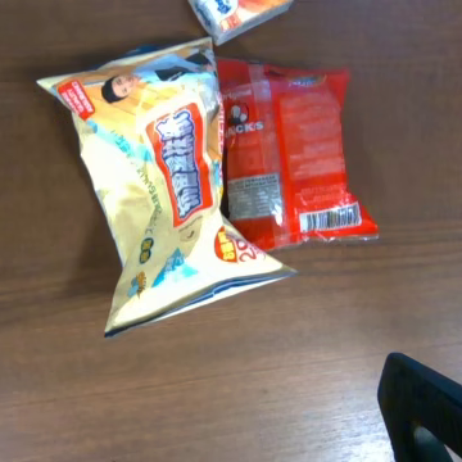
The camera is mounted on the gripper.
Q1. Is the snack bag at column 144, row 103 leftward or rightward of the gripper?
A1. From what I can see, left.

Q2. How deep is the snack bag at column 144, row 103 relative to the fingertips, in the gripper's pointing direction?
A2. Around 22.4 centimetres forward.

